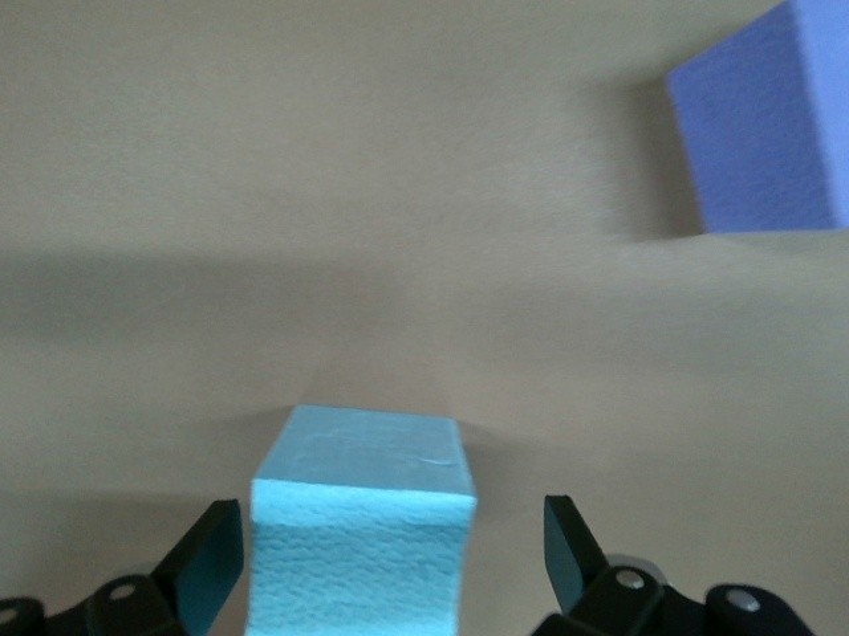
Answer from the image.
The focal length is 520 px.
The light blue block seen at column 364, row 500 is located 4.1cm from the end effector's fingertips.
